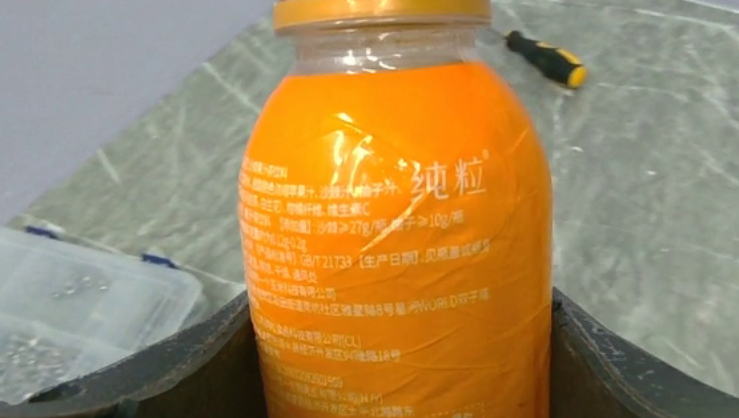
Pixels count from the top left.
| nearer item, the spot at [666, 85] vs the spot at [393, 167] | spot at [393, 167] |
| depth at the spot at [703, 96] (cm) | 50.9 |
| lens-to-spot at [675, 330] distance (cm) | 38.1 |
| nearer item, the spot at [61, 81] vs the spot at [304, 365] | spot at [304, 365] |
